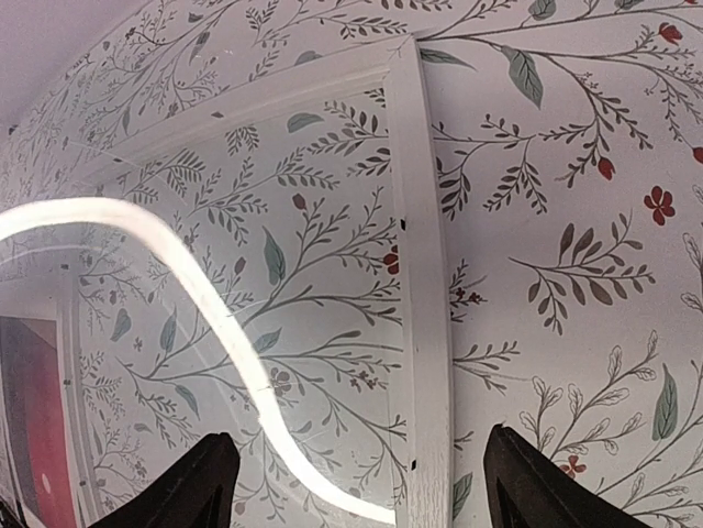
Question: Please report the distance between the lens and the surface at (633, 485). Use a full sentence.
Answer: Looking through the camera, the surface at (633, 485) is about 12 cm away.

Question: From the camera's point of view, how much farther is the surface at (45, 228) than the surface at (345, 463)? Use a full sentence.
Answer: Along the optical axis, the surface at (45, 228) is offset behind the surface at (345, 463) by 16 cm.

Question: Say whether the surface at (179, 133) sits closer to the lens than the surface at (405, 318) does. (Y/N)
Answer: N.

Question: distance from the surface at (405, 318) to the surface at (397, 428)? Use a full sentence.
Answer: Measured point to point, the surface at (405, 318) and the surface at (397, 428) are 5 cm apart.

